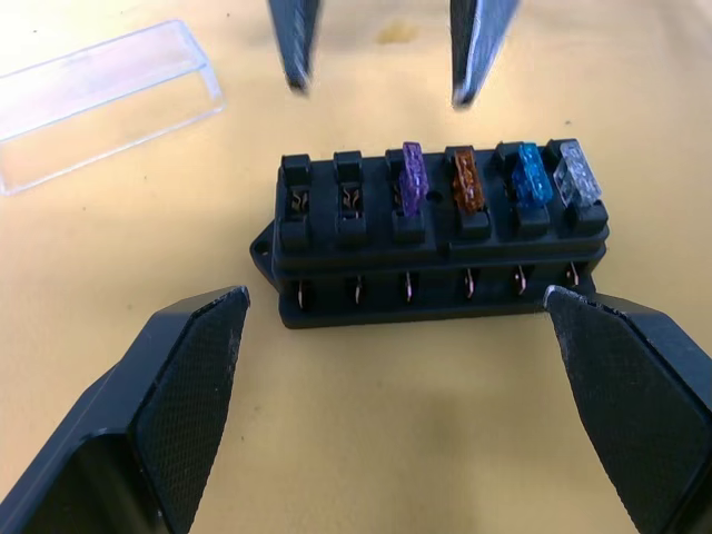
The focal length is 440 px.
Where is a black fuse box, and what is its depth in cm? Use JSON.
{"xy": [342, 255], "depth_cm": 11.5}
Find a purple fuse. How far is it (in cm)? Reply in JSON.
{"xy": [414, 178], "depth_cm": 11.6}
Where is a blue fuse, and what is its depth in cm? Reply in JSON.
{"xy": [530, 180], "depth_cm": 11.5}
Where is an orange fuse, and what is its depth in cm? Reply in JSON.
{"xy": [465, 184], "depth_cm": 11.8}
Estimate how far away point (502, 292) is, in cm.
12.8
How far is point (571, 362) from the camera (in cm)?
9.0
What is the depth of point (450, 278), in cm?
12.5
